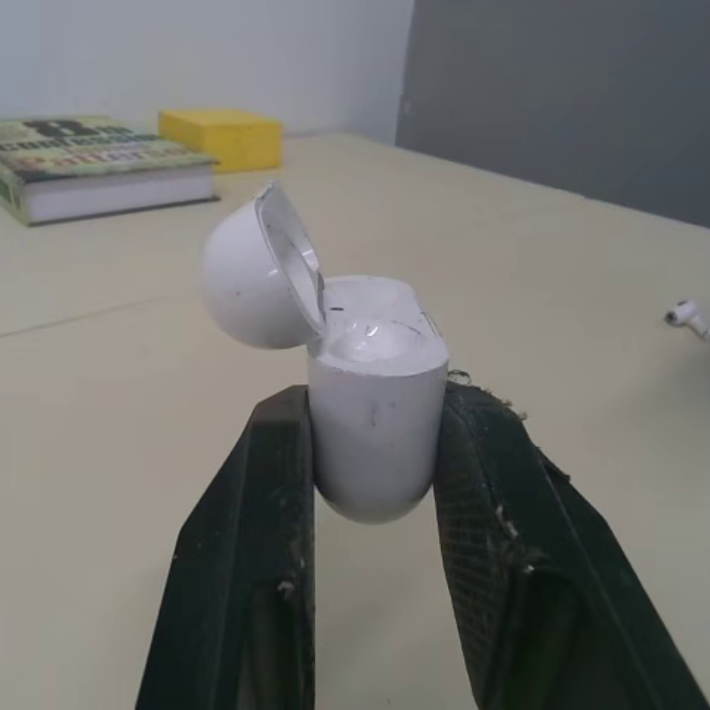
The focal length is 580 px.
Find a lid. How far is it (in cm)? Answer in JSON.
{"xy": [262, 281], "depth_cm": 7.4}
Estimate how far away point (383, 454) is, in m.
0.081
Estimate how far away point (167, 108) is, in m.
0.660
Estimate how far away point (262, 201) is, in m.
0.080
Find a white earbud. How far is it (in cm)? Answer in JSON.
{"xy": [687, 314], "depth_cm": 34.3}
